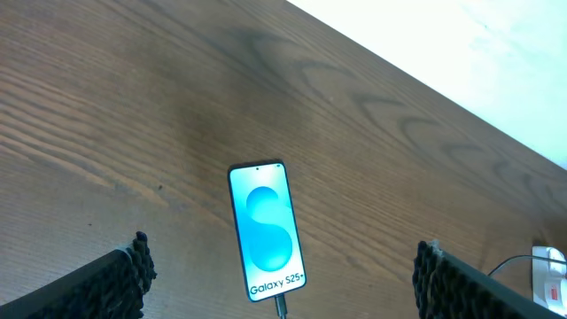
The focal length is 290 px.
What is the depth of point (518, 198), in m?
0.567
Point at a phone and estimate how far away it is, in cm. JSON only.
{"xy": [260, 195], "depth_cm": 35.4}
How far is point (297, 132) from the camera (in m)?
0.403
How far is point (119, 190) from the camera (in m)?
0.304
